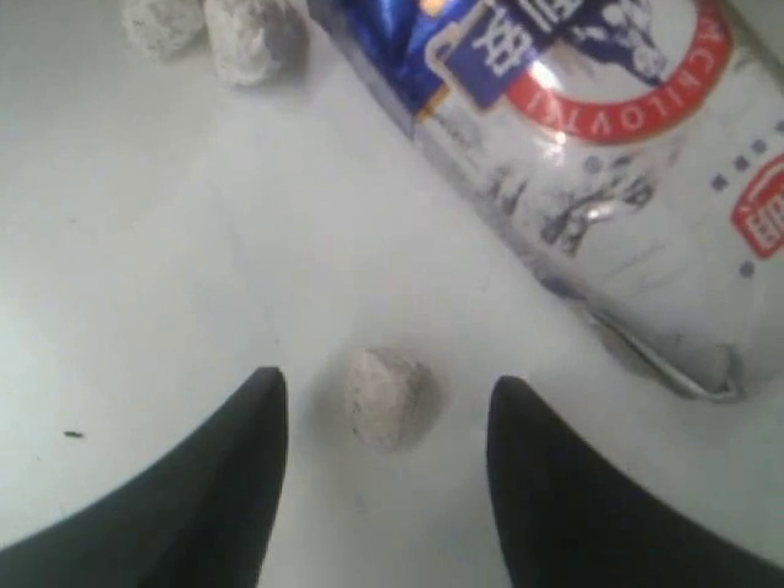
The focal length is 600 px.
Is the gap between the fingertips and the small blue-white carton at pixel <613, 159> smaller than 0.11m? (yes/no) Yes
